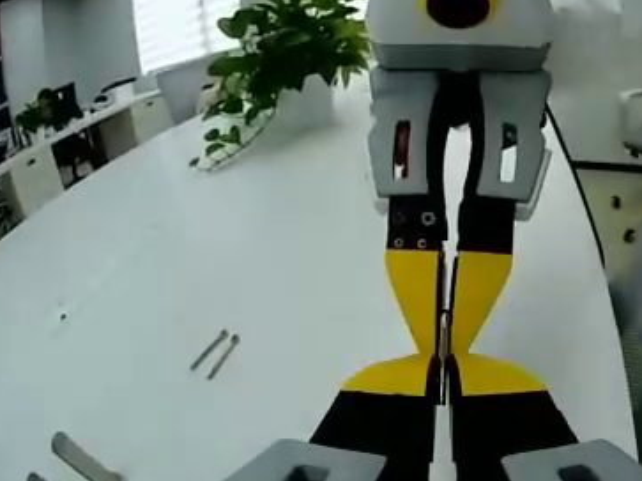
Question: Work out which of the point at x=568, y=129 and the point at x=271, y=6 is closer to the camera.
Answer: point at x=271, y=6

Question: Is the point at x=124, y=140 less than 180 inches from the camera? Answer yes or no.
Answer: yes

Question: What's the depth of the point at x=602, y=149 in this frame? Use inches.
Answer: 72.3

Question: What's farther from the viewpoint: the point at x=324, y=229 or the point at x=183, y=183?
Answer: point at x=183, y=183

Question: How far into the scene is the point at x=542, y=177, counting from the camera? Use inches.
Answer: 5.1

